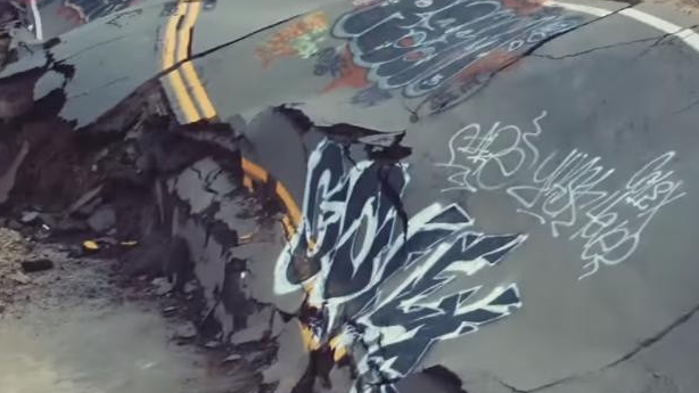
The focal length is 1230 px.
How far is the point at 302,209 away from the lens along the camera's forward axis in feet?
31.6

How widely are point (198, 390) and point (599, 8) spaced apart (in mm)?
4096

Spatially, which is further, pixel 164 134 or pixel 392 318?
pixel 164 134

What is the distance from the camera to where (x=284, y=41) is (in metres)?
12.0

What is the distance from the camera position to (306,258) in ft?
30.2

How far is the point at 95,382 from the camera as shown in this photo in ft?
30.6

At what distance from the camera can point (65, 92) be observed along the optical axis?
529 inches

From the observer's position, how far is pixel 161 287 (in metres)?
11.0

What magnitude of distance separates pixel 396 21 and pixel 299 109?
1555 millimetres

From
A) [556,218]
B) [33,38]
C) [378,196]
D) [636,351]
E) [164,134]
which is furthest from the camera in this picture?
[33,38]

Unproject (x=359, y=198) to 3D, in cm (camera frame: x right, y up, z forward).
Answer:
(8, -2, 893)

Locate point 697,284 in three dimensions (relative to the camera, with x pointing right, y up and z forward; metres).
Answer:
(1.74, -0.44, 6.04)

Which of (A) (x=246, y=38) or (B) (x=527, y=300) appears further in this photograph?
(A) (x=246, y=38)

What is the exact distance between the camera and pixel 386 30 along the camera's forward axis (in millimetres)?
11215

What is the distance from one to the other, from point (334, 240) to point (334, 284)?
1.38 ft

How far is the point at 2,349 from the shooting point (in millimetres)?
9950

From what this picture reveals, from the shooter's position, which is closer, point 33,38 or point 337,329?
point 337,329

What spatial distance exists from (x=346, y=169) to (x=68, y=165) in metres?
4.75

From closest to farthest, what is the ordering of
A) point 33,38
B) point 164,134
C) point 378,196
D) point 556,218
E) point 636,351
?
point 636,351, point 556,218, point 378,196, point 164,134, point 33,38

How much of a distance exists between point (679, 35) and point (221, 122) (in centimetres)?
468

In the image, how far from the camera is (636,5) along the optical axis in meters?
9.00

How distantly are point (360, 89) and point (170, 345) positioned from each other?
8.49ft

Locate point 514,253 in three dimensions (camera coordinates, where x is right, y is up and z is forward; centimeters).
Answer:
(98, -34, 725)
